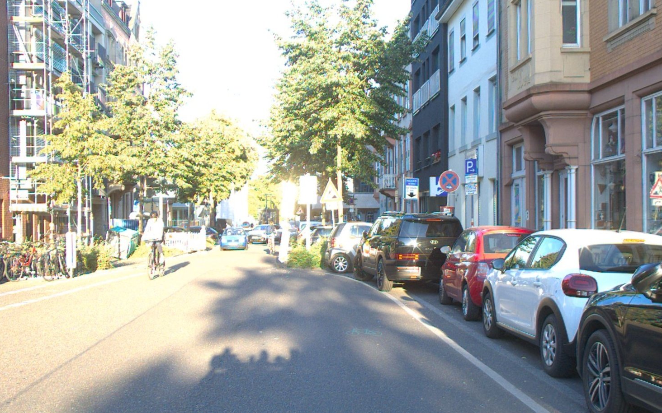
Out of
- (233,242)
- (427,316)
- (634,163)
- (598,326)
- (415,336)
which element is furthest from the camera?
(233,242)

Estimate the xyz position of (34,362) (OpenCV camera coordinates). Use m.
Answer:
(-3.37, 1.69, 8.20)

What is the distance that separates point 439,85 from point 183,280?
60.8ft

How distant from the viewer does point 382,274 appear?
16.7 metres

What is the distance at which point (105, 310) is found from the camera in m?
13.2

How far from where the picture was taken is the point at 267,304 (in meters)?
13.8

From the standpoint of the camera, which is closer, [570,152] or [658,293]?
[658,293]

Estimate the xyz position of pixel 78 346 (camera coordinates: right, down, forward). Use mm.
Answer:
(-3191, 1691, 9097)

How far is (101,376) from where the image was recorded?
734cm

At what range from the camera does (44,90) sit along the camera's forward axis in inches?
1389

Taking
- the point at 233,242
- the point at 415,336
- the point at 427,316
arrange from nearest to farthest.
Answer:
the point at 415,336, the point at 427,316, the point at 233,242

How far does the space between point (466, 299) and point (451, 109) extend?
71.7ft

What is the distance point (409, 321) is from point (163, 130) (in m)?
25.6

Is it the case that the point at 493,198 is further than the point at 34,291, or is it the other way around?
the point at 493,198

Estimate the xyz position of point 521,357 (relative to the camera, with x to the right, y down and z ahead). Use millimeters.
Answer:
(2283, 1725, 8773)

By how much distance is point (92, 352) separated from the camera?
868cm

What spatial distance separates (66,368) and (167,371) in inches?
40.3

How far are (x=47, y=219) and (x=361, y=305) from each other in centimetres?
2927

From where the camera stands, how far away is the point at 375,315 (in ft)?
40.4

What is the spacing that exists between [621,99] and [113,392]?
13110 mm

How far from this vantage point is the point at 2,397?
6.45m

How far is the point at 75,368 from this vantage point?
7629 mm

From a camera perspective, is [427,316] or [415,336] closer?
[415,336]
